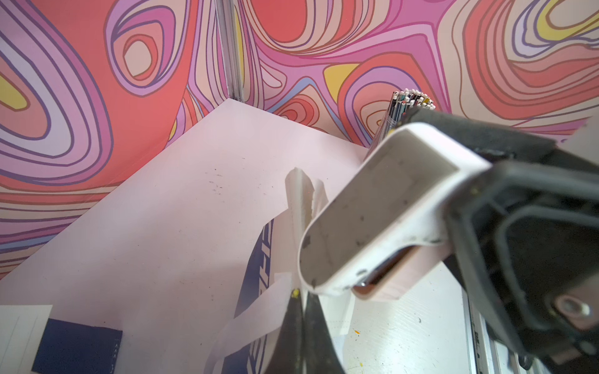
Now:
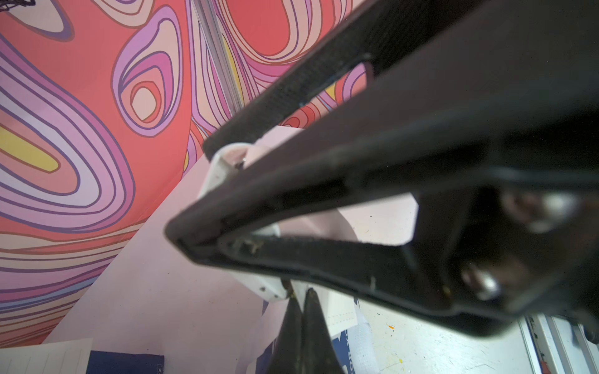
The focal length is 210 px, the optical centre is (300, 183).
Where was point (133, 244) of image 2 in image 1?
[101, 207]
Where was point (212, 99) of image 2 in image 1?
[212, 71]
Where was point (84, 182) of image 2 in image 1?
[55, 130]
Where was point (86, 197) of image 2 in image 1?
[54, 147]
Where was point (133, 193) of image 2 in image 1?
[109, 153]
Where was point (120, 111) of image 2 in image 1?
[110, 61]
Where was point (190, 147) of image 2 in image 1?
[179, 116]
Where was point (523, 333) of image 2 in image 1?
[468, 352]
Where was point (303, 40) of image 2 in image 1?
[318, 35]
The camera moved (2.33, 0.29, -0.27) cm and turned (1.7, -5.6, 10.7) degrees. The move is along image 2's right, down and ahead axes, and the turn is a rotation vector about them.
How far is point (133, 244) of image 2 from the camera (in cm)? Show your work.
Same point in image 1: (101, 207)
Lens distortion: small
Without the rotation = (101, 207) rotated by (-1.7, 5.6, -10.7) degrees = (143, 243)
Shift in x = 143 - 133 = 10 px
Pixels from centre = 143 - 300 = -157 px
Depth = (focal length × move right - pixels from centre × move ahead) / shift = (210 × 2.33 - (-157) × (-0.27)) / 10 = (489.3 - 42.39) / 10 = 446.91 / 10 = 44.7 cm
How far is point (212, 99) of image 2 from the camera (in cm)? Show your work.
Same point in image 1: (212, 71)
Lens distortion: small, but non-square pixels can throw off triangulation
Depth by eye ≈ 64.0 cm
